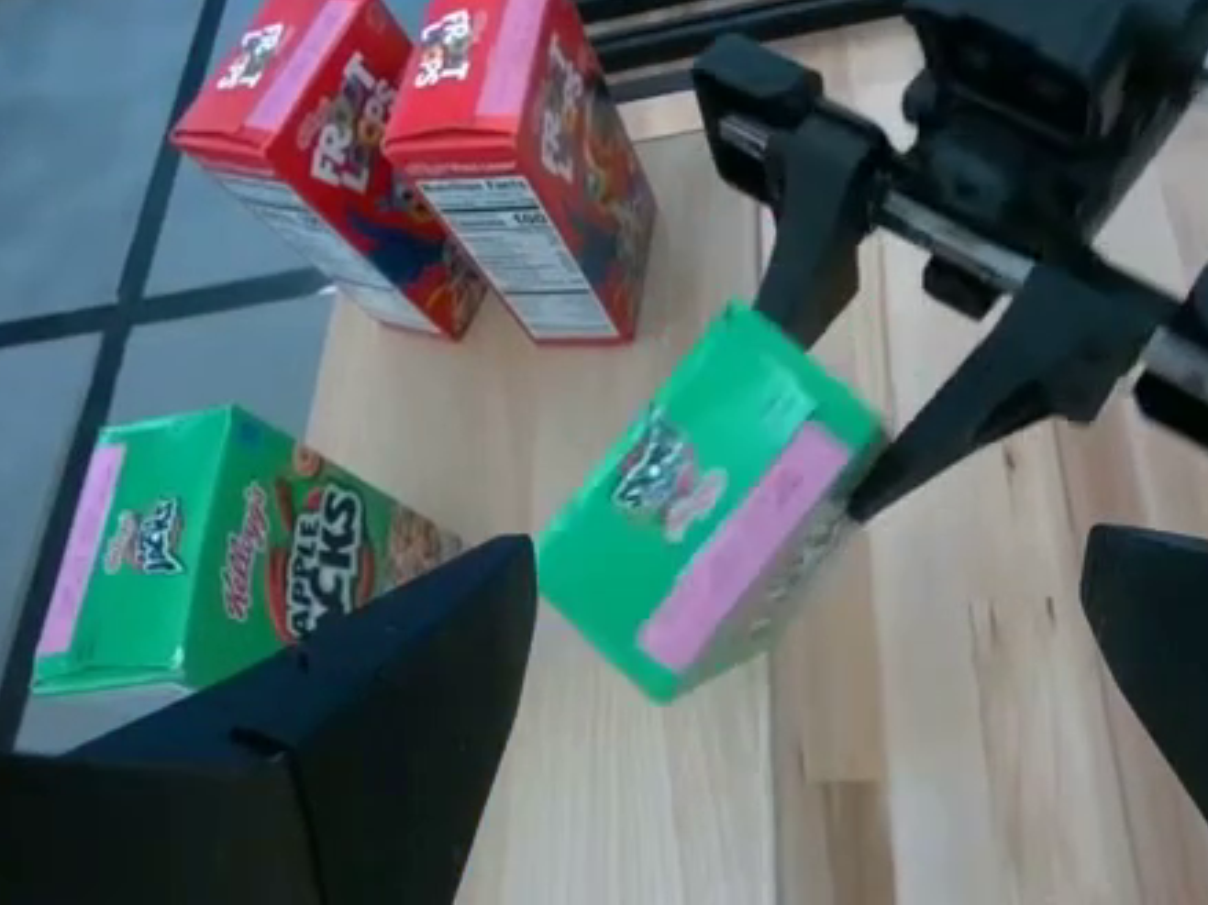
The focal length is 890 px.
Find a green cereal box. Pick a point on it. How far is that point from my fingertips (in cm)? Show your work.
Where the fingertips would meet: at (806, 574), depth ≈ 11.0 cm
Green cereal box: at (689, 543), depth ≈ 17.4 cm
Ahead = object depth - fingertip depth = 17.4 - 11.0 = 6.4 cm
Right of the fingertips ≈ -1.7 cm
Down from the fingertips ≈ 0.5 cm
Total distance = √(ahead² + right² + down²) = √(6.4² + (-1.7)² + 0.5²) = 6.6 cm
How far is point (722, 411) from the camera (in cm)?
17.8
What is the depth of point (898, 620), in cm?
43.5
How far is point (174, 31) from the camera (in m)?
2.369
